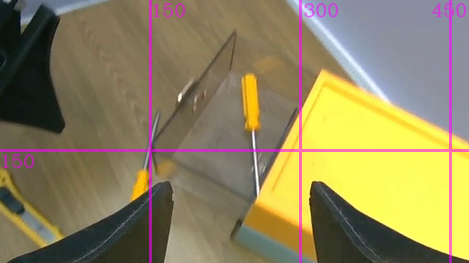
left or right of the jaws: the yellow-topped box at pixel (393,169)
right
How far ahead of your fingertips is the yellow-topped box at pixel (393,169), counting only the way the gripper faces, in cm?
11.9 centimetres
